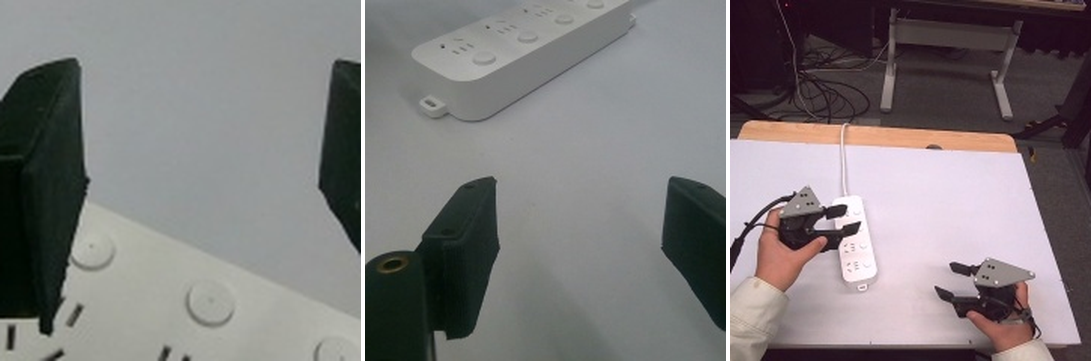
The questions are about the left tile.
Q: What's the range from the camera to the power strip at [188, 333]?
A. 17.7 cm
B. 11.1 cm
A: A
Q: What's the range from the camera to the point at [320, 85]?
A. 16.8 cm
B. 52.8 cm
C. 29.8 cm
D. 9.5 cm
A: C
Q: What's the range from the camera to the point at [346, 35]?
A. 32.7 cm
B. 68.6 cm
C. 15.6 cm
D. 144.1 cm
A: A
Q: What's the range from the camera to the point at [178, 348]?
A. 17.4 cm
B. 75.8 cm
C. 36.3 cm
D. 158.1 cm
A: A
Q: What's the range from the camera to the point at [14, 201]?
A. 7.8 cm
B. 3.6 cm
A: A
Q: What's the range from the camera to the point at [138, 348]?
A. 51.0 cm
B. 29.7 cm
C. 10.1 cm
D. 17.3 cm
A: D
